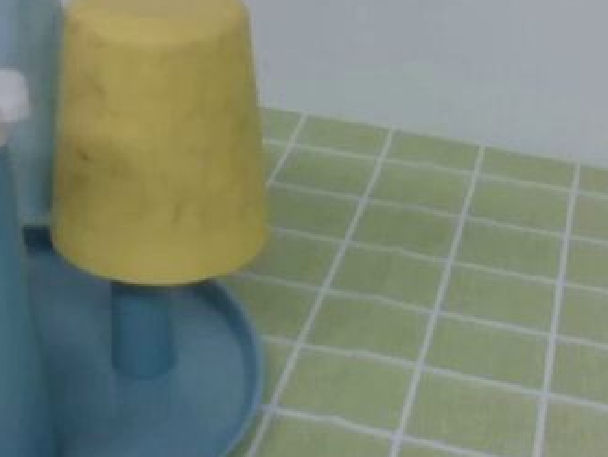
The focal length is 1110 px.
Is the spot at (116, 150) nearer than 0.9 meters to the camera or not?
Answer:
yes
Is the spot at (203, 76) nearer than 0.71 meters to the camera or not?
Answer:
yes
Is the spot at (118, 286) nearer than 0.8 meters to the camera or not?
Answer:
yes
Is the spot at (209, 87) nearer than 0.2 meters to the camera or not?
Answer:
no
